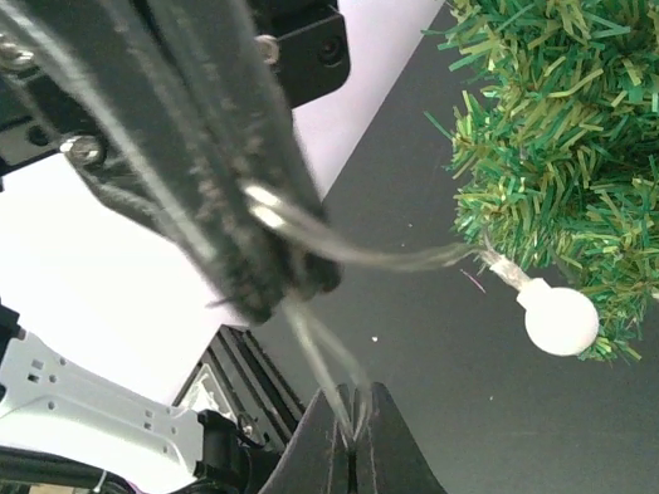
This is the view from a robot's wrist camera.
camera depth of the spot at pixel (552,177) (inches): 7.6
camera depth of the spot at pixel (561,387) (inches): 14.9
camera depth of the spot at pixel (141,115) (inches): 2.1
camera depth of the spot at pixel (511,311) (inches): 17.3
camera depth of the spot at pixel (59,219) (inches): 25.5
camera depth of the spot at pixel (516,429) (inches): 15.4
